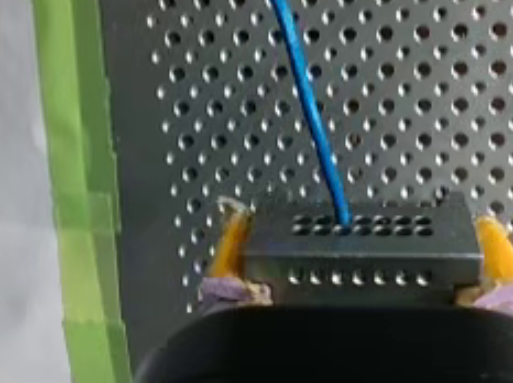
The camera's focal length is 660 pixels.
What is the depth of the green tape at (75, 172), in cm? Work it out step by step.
Physical size ≈ 3.9 cm
Opposite edges: (47, 121), (108, 115)
Size in the image = √((108 - 47)² + (121 - 115)²) = 61 px
Depth = focal length × physical size / size in the image = 660 × 3.9 / 61 = 42.2 cm
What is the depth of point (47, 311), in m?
0.442
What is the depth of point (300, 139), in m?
0.381
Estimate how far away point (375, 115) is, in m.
0.371
